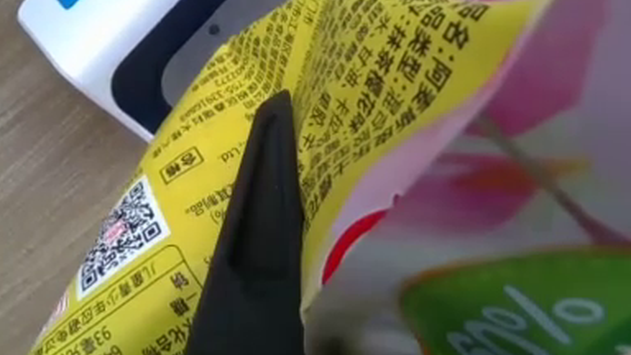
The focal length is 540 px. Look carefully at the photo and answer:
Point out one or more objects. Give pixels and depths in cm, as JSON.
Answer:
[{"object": "scanner", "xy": [151, 7], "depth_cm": 15.1}, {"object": "packet", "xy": [432, 145], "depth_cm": 5.6}]

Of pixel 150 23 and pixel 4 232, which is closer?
pixel 150 23

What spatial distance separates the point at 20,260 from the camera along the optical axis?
241 millimetres

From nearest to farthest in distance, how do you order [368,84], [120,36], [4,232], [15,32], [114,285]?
[368,84]
[114,285]
[120,36]
[15,32]
[4,232]

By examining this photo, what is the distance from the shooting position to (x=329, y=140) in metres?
0.082

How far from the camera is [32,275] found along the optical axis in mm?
250

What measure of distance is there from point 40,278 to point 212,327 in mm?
220

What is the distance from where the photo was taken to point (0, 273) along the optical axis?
9.40 inches

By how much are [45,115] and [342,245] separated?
0.615ft

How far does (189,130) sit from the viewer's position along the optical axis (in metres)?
0.124

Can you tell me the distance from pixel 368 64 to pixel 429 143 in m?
0.026

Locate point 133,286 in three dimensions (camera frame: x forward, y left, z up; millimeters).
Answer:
(103, 36, -21)

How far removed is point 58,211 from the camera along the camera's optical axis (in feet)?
0.781

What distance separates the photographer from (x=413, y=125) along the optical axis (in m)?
0.062

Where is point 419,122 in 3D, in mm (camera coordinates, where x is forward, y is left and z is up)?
(61, -11, 6)

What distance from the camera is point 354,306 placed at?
67 mm

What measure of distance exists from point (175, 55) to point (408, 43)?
110 mm

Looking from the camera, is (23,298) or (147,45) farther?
(23,298)
